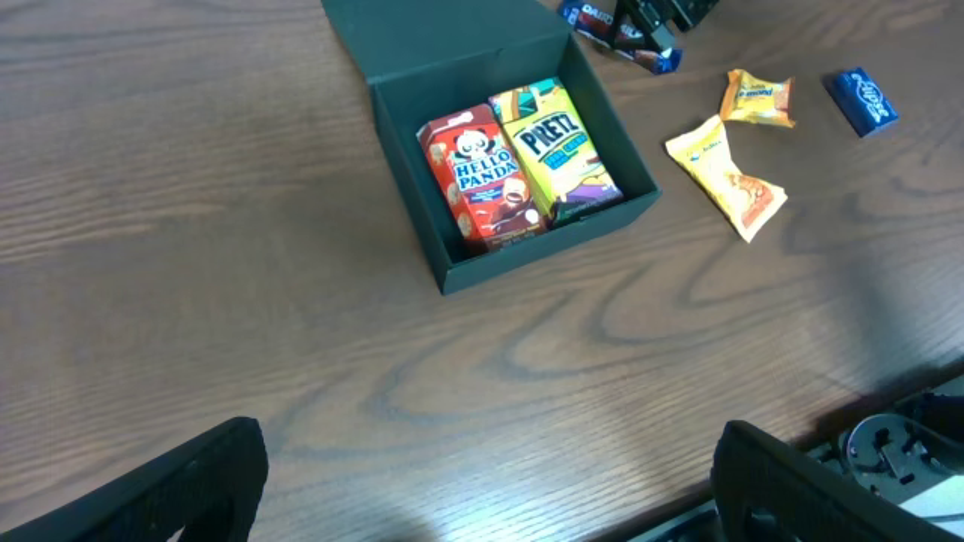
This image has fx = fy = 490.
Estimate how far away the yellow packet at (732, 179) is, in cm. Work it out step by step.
Real size ≈ 11.9 cm
Endpoints: (691, 131), (767, 218)
Size in the image = √((767 − 691)² + (218 − 131)²) = 116 px
Distance from the camera = focal length × real size / size in the image = 490 × 11.9 / 116 = 50.3 cm
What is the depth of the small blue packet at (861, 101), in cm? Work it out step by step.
Real size ≈ 8.0 cm
Endpoints: (841, 72), (881, 129)
Size in the image = √((881 − 841)² + (129 − 72)²) = 70 px
Distance from the camera = focal length × real size / size in the image = 490 × 8.0 / 70 = 56.0 cm
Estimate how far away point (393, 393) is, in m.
0.420
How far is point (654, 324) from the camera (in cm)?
46.6
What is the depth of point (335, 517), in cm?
38.8
